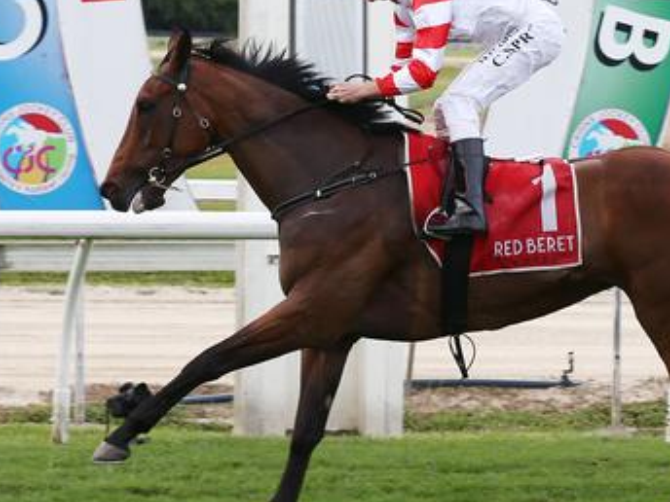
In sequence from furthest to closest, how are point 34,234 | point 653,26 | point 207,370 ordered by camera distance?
point 653,26 > point 34,234 > point 207,370

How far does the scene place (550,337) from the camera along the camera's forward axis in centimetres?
2210

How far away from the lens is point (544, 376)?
1897 centimetres

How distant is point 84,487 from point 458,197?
149cm

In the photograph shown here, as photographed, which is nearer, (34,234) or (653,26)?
(34,234)

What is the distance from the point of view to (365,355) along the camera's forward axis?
15.6 metres

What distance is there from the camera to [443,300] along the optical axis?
11.7 meters

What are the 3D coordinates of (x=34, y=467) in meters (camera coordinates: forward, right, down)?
(12.59, -0.97, 0.70)

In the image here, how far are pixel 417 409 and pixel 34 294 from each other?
26.7ft

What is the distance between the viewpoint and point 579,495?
480 inches

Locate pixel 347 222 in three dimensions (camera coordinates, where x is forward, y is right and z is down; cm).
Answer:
(1163, 4, -8)

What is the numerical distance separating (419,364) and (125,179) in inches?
318

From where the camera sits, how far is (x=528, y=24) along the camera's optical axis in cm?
1194

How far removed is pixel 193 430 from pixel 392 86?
181 inches

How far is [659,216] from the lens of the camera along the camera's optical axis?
11.7 metres

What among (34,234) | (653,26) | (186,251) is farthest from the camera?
(186,251)

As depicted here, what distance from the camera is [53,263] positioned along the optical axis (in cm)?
2473

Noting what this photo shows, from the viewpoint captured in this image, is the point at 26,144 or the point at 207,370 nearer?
the point at 207,370

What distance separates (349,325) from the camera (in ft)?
38.1

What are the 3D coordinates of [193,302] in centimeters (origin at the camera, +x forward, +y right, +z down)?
(2490, -90, 33)

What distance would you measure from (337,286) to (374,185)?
0.41 m

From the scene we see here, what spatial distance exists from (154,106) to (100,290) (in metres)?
13.9

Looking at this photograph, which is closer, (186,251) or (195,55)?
(195,55)
